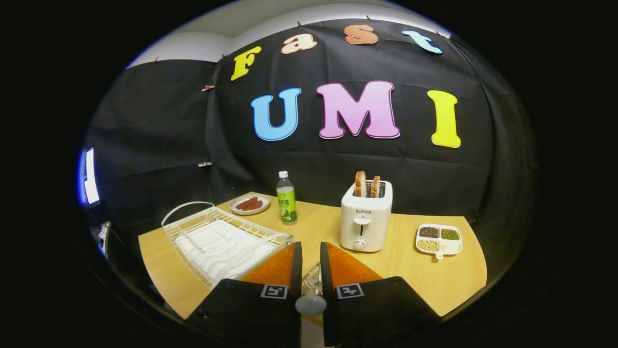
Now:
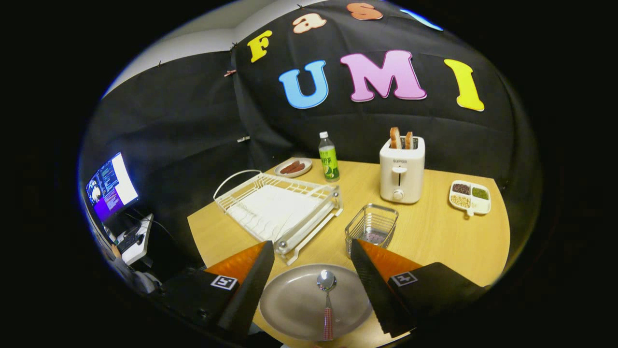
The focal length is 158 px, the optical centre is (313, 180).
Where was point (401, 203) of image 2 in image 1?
[362, 251]
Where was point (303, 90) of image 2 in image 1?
[272, 120]
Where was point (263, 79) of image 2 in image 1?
[236, 102]
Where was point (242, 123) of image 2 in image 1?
[206, 147]
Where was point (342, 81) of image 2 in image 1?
[313, 114]
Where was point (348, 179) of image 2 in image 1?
[306, 223]
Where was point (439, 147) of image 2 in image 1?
[408, 188]
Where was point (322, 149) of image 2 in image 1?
[280, 189]
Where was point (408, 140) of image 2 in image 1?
[374, 186]
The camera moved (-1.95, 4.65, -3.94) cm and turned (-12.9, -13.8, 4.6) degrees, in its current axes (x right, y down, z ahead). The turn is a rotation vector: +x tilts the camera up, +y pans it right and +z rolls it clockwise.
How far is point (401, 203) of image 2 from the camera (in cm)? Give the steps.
In image 1: (362, 251)
Lens distortion: too large to triangulate
Depth by eye ≈ 40.3 cm
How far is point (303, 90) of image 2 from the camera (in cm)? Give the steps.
In image 1: (272, 120)
Lens distortion: too large to triangulate
Depth by eye ≈ 70.9 cm
